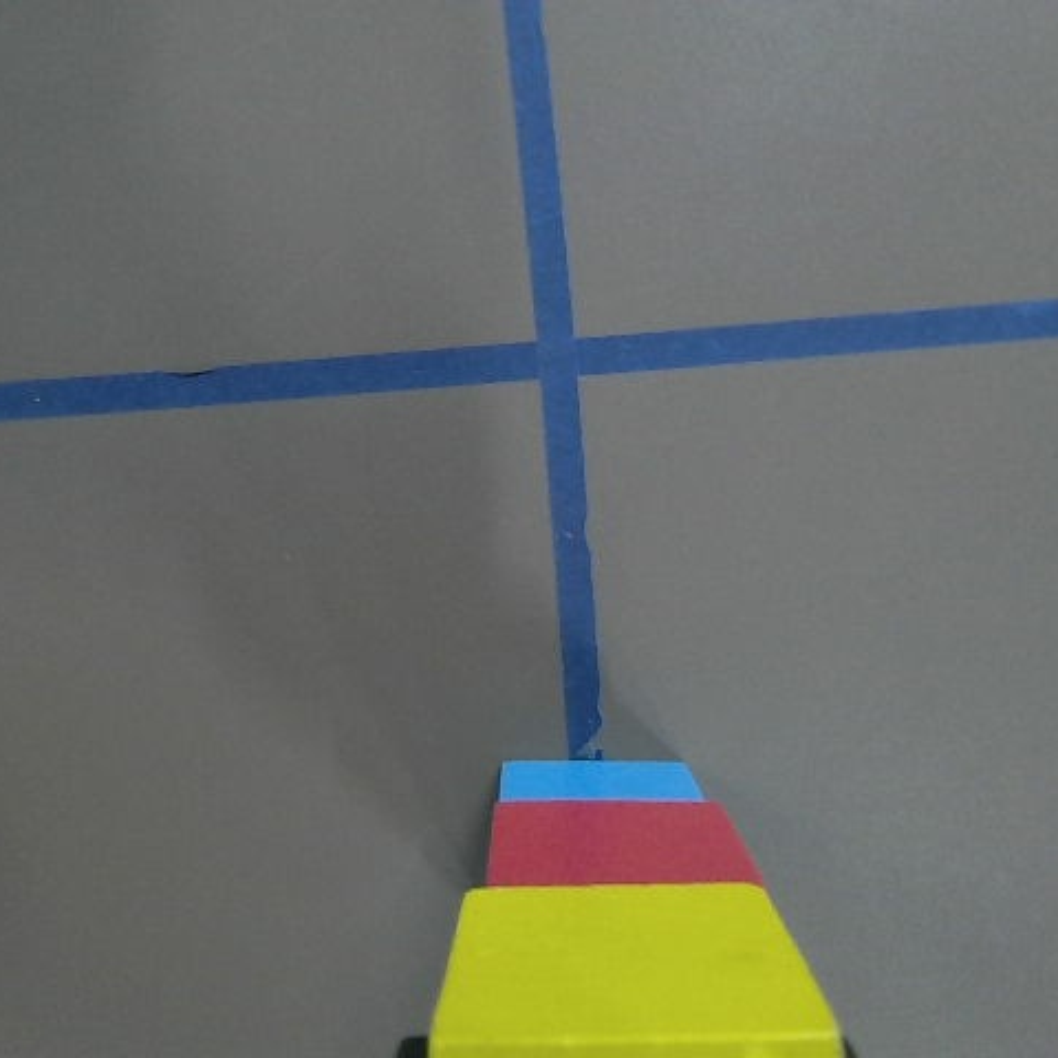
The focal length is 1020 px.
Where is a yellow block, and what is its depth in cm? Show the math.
Pixel: (598, 970)
Edges: (448, 970), (810, 970)
Apparent size = 810 − 448 = 362 px
Real size ≈ 5.1 cm
Distance from the camera = focal length × real size / apparent size = 1020 × 5.1 / 362 = 14.4 cm
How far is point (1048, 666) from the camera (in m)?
0.278
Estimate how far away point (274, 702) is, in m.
0.276
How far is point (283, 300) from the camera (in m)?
0.267
